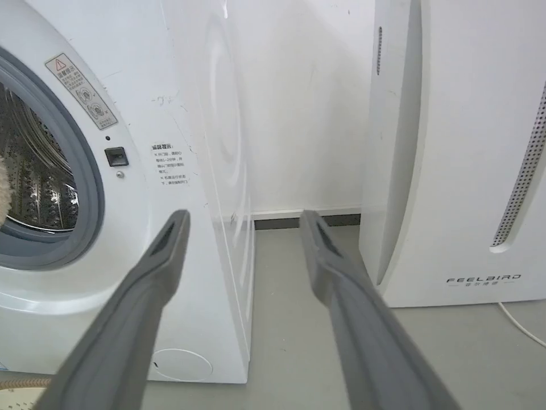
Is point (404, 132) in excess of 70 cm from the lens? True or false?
false
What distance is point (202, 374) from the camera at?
51 cm
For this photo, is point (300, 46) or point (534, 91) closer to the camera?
point (534, 91)
